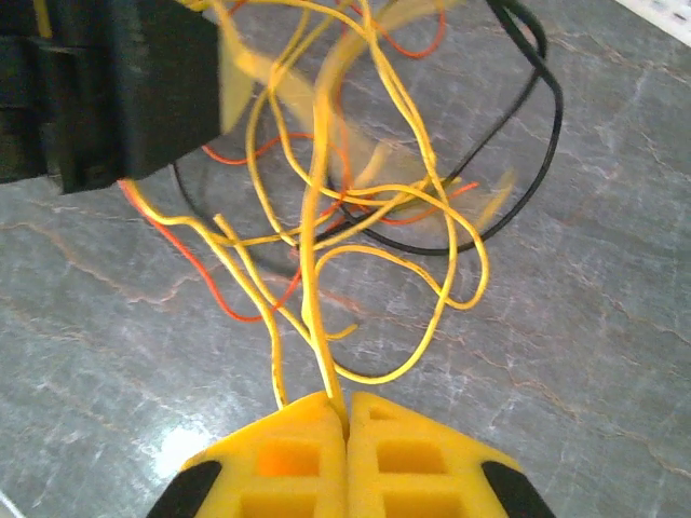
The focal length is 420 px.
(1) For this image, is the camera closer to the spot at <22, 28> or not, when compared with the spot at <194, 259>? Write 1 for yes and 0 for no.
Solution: 1
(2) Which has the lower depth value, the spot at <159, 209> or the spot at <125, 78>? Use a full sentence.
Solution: Of the spot at <125, 78> and the spot at <159, 209>, the one nearer the lens is the spot at <125, 78>.
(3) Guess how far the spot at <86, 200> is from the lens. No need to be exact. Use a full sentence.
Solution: From the lens, the spot at <86, 200> is about 9 in away.
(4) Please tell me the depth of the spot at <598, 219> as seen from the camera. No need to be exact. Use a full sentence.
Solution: The depth at the spot at <598, 219> is 8 in.
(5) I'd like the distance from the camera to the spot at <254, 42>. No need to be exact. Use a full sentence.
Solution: The spot at <254, 42> sits 9 in from the camera.
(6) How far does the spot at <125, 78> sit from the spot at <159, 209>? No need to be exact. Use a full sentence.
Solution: The spot at <159, 209> and the spot at <125, 78> are 4 in apart.
